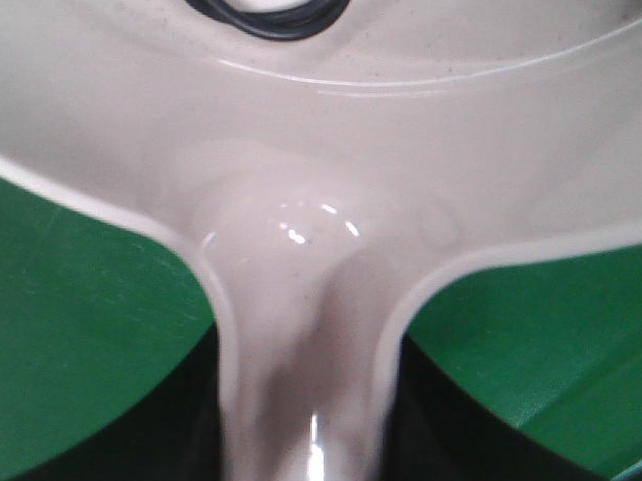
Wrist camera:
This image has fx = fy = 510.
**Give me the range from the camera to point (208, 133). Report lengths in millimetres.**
Roughly 125 millimetres.

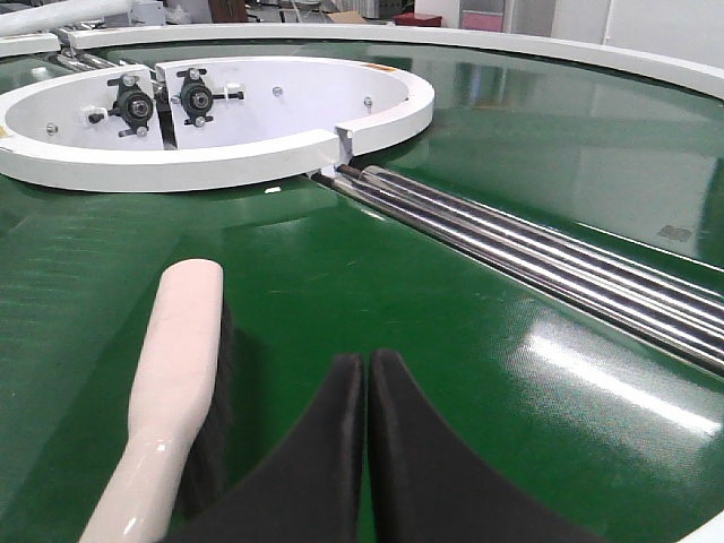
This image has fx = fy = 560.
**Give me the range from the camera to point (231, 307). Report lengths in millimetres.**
Roughly 415 millimetres.

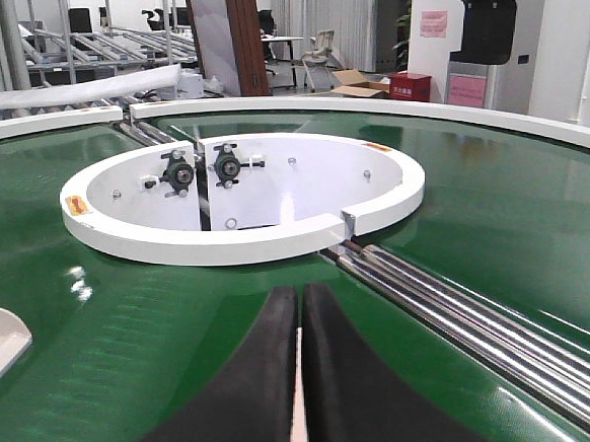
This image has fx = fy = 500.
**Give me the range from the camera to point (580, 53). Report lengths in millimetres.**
Roughly 3110 millimetres.

